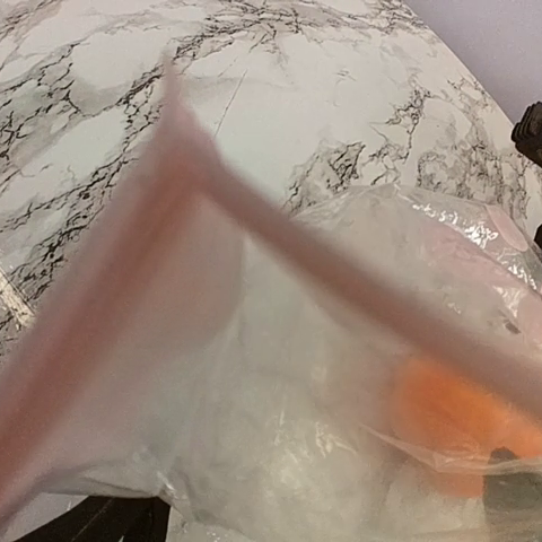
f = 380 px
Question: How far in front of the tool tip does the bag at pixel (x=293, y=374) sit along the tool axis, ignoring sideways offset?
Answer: 7.1 cm

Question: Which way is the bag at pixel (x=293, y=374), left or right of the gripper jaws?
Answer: left

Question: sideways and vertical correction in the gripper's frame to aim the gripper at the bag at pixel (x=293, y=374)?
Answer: 1.4 cm to the left, 2.1 cm down

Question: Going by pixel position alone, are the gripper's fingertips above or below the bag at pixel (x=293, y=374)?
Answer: below

